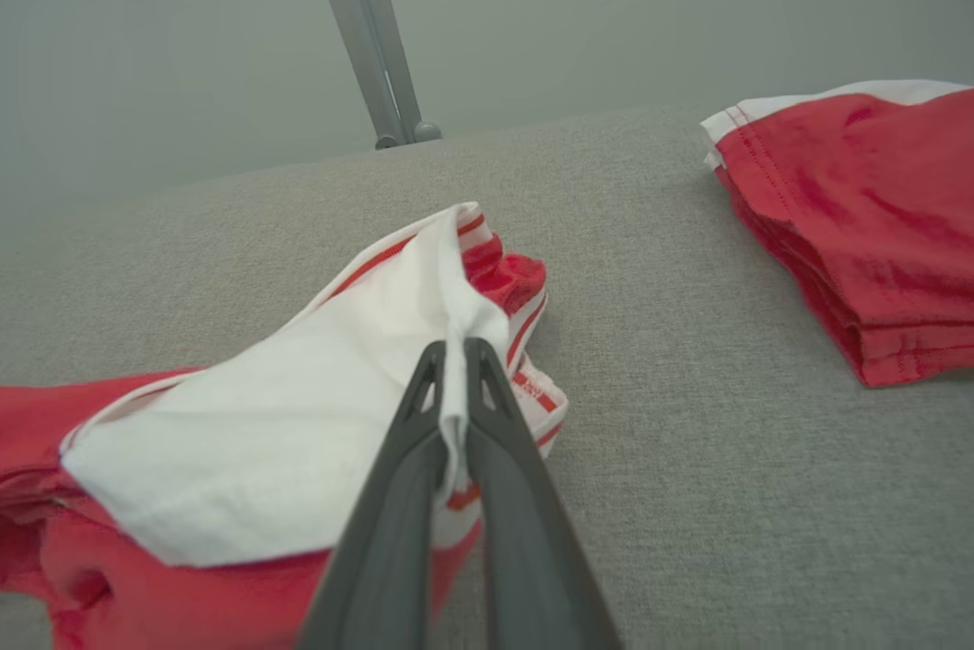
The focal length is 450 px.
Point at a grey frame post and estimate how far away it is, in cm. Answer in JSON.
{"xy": [390, 79], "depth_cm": 57.8}
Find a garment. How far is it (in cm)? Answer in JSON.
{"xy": [873, 171], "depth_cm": 18.1}
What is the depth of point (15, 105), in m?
0.606
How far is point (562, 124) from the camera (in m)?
0.324
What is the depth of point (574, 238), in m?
0.241
